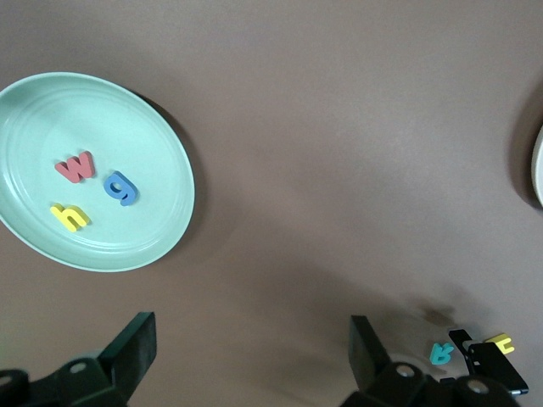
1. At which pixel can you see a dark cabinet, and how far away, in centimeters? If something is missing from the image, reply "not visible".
not visible
2. Quick sanity check: the spot at pixel (468, 225) more than 65 cm out from the camera? Answer yes or no.
no
